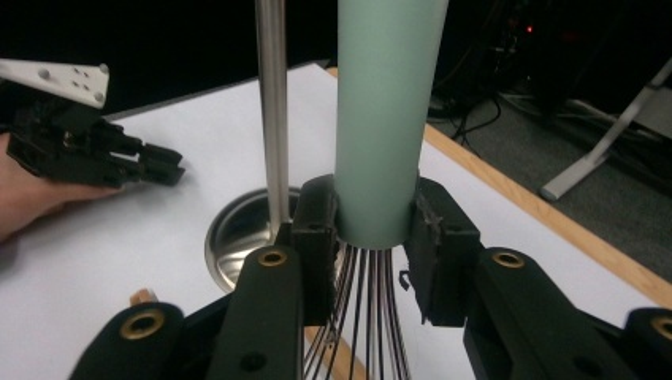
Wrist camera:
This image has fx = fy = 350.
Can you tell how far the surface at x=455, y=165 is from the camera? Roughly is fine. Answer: 45 cm
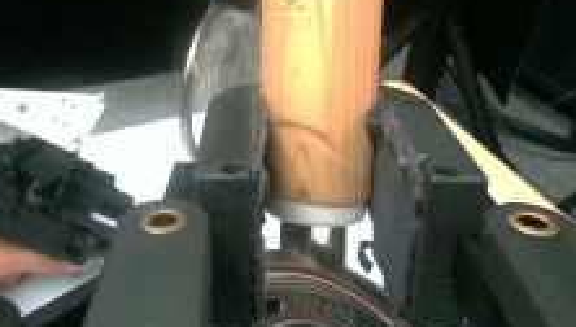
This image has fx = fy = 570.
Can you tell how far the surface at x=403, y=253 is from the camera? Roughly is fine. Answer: 8 cm
